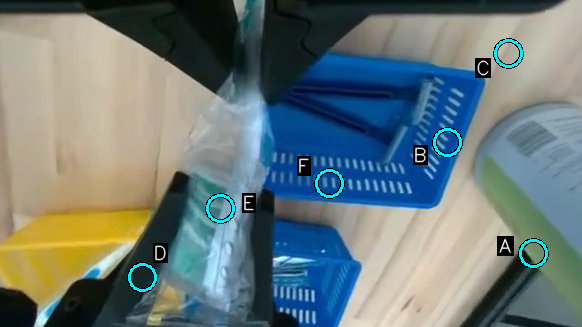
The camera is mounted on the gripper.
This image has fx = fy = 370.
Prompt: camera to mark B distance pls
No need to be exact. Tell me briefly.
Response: That's 278 millimeters.

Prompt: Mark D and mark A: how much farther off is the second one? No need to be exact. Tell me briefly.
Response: Mark A is 173 millimeters farther back.

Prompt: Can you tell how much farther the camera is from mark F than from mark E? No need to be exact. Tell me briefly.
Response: By about 206 millimeters.

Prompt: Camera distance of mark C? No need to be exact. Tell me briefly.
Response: Around 290 millimeters.

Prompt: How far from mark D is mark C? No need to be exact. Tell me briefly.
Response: The distance is about 308 millimeters.

